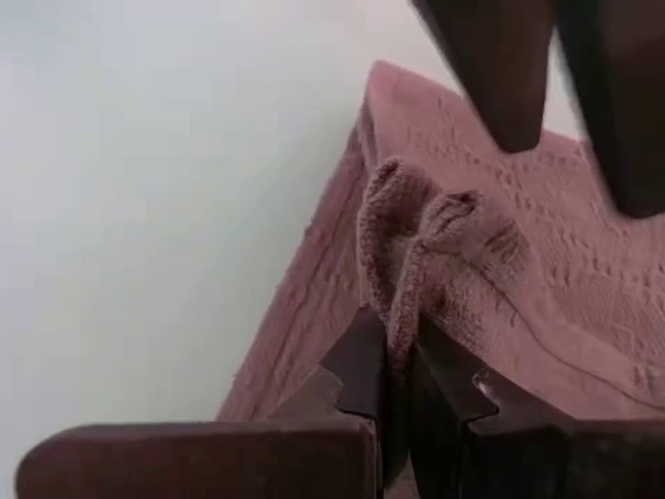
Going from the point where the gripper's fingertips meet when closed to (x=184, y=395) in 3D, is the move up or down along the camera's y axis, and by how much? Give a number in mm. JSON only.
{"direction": "down", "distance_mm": 43}

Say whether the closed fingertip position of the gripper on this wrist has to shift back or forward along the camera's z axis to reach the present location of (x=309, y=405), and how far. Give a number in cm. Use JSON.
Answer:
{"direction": "back", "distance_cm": 4.6}

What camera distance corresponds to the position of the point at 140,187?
250 millimetres

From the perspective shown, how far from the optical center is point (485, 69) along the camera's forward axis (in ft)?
0.38

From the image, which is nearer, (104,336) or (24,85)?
(104,336)

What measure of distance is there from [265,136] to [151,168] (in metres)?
0.07

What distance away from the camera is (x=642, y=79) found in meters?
0.07

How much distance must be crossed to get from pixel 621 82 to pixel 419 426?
0.07 meters

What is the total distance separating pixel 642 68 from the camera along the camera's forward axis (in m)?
0.06

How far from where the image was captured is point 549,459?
3.7cm

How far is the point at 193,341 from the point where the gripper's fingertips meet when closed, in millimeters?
128

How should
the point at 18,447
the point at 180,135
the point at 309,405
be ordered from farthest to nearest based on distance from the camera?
the point at 180,135
the point at 18,447
the point at 309,405

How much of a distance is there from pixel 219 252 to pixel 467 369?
0.588 ft

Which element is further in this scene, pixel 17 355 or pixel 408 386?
pixel 17 355

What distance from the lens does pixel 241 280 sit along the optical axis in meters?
0.23

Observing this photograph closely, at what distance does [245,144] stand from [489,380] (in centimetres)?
23.0

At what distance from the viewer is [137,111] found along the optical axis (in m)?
0.28

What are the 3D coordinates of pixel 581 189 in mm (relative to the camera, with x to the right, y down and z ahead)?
(133, -32, 234)

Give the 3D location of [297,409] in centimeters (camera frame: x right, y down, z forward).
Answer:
(-0.5, 2.2, 6.2)

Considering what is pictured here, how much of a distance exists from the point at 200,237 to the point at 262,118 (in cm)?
9.1

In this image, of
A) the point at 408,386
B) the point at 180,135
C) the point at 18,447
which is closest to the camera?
the point at 408,386

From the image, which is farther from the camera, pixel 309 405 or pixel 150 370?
pixel 150 370

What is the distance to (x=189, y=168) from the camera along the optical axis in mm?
259

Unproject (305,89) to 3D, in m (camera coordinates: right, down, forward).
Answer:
(-0.017, -0.105, 0.296)

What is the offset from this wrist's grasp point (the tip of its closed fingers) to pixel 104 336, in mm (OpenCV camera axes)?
(-118, 19, 98)

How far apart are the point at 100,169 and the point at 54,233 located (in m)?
0.04

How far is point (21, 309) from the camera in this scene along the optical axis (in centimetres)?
21.2
